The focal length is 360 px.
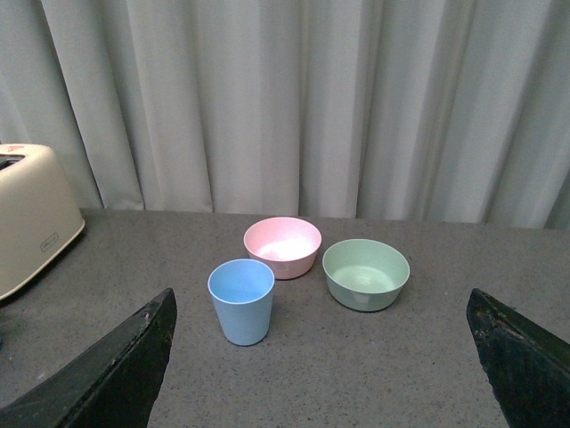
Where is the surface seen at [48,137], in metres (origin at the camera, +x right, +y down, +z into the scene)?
(-0.424, -0.144, 0.629)

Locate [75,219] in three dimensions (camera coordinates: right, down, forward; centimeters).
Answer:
(-36.2, 0.3, 60.5)

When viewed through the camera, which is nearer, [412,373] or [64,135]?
[412,373]

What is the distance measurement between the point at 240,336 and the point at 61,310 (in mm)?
265

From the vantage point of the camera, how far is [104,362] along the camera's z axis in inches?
2.75

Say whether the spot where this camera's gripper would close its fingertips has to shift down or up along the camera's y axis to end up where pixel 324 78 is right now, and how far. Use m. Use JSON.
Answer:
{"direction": "up", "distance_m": 0.252}

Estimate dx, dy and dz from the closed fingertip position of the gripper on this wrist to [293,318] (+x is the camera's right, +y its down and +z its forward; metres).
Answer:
(0.003, 0.110, 0.366)

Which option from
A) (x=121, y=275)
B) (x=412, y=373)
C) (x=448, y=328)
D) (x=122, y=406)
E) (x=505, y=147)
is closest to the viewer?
(x=122, y=406)

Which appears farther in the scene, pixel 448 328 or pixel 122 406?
pixel 448 328

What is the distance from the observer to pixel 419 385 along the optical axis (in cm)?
38.1

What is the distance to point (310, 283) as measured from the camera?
0.528 metres

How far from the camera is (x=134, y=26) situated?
513 millimetres

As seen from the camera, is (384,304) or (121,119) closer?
(384,304)

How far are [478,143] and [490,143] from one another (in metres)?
0.018

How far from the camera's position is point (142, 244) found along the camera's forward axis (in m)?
0.615

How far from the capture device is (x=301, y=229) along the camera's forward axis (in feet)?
1.961

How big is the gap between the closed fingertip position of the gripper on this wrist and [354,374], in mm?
338

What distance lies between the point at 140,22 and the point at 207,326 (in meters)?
0.442

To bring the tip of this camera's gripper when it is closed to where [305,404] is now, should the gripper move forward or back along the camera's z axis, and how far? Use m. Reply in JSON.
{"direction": "forward", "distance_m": 0.263}

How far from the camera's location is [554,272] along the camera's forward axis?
54.8 cm

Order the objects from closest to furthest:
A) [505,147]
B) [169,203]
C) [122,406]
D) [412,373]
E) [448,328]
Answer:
[122,406], [412,373], [448,328], [505,147], [169,203]

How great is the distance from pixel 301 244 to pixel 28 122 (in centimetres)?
51.6

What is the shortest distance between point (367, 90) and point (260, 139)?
7.76 inches

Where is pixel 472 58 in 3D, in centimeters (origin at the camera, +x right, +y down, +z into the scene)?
(30.6, -26.2, 57.5)

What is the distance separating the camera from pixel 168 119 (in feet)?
1.959

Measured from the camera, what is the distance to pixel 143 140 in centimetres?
65.0

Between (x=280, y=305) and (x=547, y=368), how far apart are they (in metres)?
0.429
